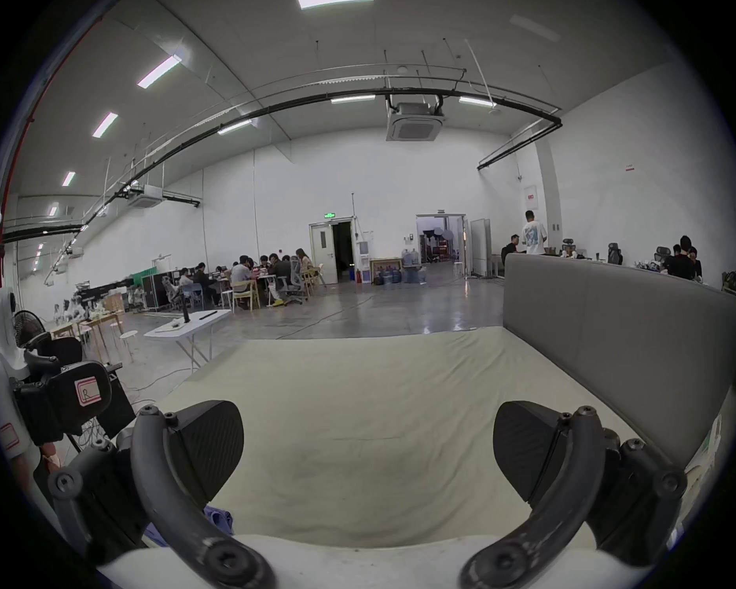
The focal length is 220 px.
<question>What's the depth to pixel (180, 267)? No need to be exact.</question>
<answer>That's 7.1 metres.</answer>
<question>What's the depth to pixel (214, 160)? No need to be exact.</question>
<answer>That's 6.0 metres.</answer>
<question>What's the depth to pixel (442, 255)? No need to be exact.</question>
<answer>That's 7.7 metres.</answer>
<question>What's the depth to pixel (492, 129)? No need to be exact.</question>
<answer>That's 5.6 metres.</answer>
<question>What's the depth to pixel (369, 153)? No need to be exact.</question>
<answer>That's 6.3 metres.</answer>
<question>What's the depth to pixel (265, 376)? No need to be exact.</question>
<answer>That's 1.0 metres.</answer>
